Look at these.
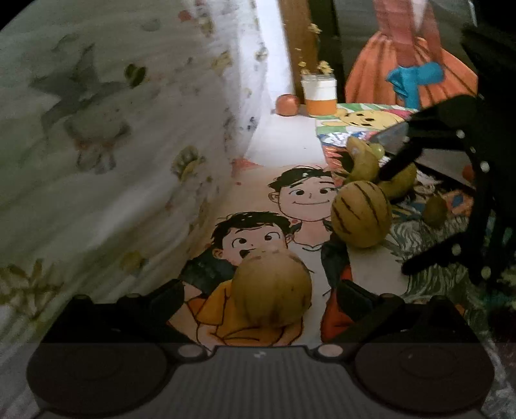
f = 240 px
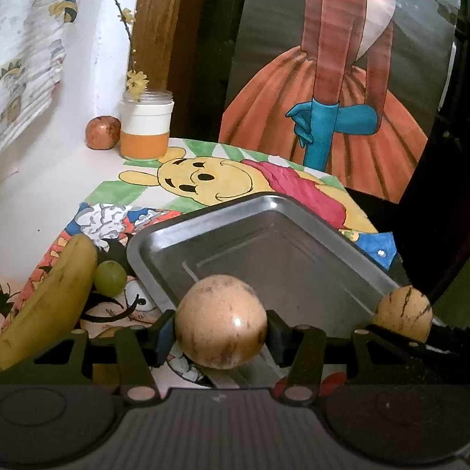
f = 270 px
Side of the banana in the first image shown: right.
